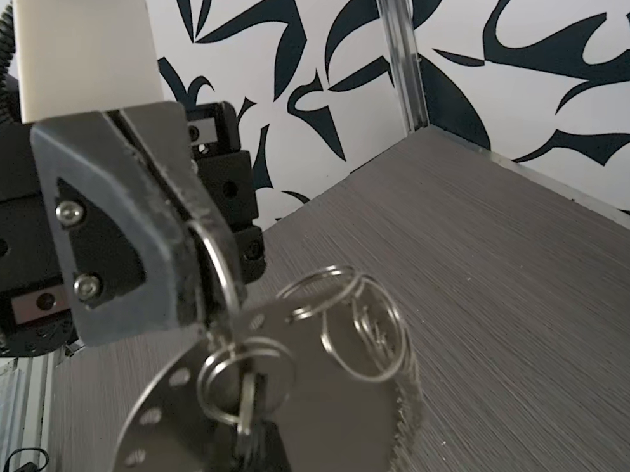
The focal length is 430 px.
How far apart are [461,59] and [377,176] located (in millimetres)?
199

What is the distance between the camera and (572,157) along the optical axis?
573 mm

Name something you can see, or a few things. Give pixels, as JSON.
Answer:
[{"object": "small split ring", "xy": [242, 393]}]

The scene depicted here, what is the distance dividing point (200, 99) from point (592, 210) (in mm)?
519

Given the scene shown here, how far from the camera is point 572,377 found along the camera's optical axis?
1.394ft

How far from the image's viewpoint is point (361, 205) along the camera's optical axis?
66.5cm

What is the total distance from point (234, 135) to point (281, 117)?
0.55 meters

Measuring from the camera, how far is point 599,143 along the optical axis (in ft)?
1.74

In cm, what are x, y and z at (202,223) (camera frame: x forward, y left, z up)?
(7.7, 2.2, 0.2)

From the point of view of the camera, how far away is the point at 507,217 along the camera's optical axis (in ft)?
1.86

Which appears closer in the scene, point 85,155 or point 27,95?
point 85,155

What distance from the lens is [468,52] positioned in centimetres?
62.2

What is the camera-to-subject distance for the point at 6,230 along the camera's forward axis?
11.9cm

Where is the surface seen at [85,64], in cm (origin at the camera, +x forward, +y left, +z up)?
(12.8, 7.6, 5.3)

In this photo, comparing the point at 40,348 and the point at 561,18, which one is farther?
the point at 561,18

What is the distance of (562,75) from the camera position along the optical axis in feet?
1.71

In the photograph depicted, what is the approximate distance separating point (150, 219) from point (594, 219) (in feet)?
1.85

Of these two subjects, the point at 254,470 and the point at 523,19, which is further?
the point at 523,19
